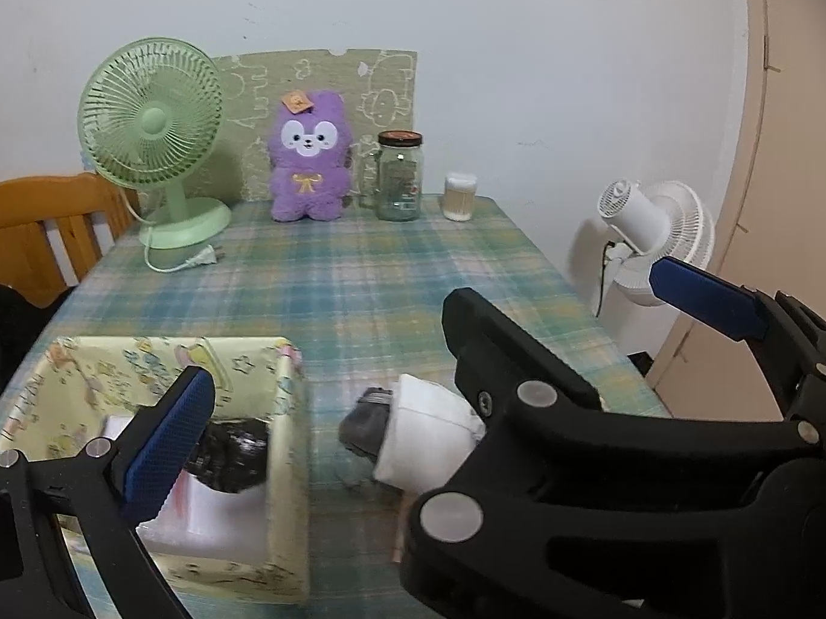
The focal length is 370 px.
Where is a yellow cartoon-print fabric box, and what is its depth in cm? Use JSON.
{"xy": [84, 379], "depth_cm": 22.5}
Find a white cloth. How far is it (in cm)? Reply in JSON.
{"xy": [433, 431], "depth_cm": 22.5}
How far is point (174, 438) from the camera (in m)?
0.083
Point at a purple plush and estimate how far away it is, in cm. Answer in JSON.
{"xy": [308, 145], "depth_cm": 56.7}
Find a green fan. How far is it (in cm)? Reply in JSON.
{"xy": [151, 107], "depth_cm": 38.9}
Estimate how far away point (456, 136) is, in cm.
66.7
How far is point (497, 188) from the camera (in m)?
0.728
